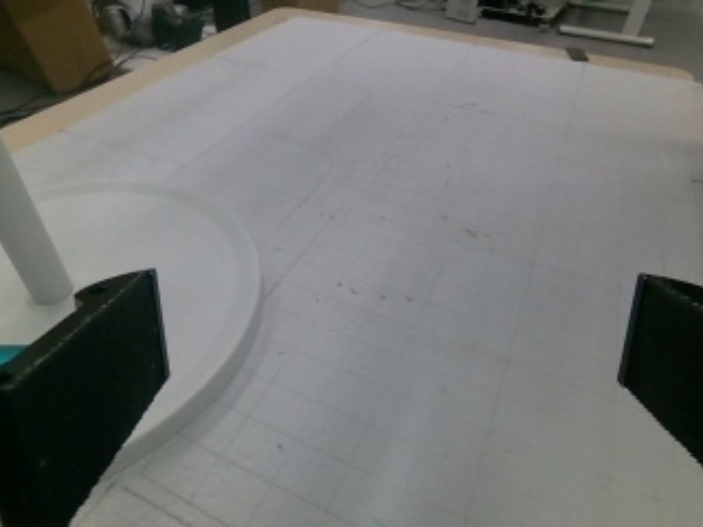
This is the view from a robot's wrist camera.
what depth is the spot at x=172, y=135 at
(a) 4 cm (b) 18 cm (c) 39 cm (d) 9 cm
c
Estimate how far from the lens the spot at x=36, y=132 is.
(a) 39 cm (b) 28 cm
a
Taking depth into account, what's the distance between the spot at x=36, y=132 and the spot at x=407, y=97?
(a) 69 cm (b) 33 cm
b
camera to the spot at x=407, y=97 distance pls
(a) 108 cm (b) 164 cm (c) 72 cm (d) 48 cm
d
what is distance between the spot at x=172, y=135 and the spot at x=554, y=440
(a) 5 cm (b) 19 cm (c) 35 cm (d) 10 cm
c
